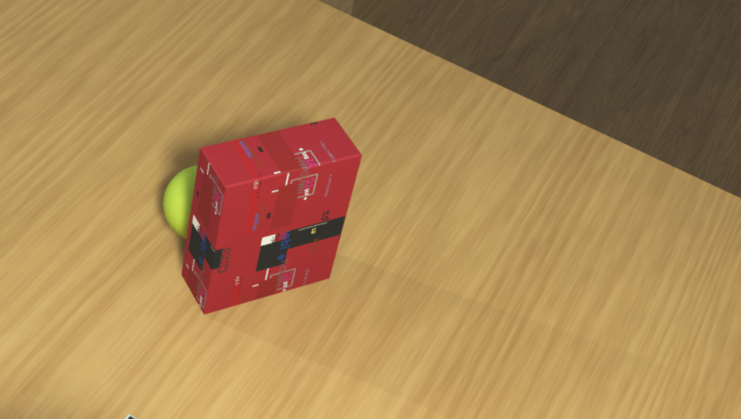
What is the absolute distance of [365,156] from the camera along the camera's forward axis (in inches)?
29.89

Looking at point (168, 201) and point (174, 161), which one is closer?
point (168, 201)

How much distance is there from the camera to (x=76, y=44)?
77.8 cm

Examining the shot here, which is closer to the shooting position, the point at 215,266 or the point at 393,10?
the point at 215,266

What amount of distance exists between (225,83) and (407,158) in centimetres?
11.7

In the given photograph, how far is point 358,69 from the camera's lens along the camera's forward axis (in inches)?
32.03

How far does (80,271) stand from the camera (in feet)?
2.16

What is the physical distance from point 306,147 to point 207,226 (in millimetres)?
60

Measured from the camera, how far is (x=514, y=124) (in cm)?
80.6

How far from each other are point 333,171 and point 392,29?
1384 mm

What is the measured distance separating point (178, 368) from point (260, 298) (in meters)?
0.06

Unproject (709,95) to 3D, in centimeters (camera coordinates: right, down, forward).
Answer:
(62.1, -20.9, 243.0)

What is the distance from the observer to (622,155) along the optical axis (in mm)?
805

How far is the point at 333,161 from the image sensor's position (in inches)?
24.33

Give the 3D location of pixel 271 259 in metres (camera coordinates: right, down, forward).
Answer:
(-0.049, 0.025, 0.649)

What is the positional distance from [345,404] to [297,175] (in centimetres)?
11.3

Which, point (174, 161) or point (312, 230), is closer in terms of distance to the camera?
point (312, 230)

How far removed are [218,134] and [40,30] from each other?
0.13 metres

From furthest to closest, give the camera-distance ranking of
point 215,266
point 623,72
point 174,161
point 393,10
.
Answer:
point 623,72 > point 393,10 > point 174,161 > point 215,266

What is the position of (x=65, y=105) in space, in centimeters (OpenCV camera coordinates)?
(-17.1, -5.8, 74.0)

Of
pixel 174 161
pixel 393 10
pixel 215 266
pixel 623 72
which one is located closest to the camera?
pixel 215 266

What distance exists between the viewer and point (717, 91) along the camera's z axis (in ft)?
8.02

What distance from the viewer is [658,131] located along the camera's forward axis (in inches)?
91.57
